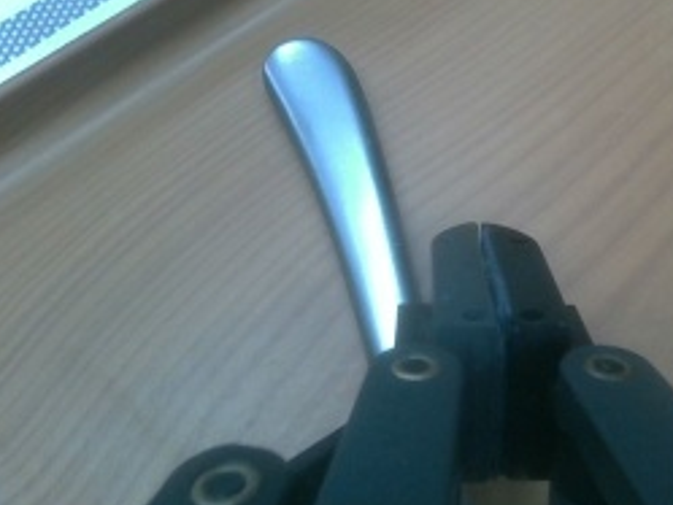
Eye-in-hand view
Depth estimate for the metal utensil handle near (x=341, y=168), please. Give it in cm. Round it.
About 12 centimeters.
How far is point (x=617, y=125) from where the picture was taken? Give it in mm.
It's 121 millimeters away.
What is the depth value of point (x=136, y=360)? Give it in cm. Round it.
About 12 centimeters from the camera.
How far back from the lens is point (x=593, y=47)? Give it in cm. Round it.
It's 13 centimeters away.
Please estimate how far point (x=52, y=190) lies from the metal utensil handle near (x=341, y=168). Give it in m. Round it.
That's roughly 0.06 meters.
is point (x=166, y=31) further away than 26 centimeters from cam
No
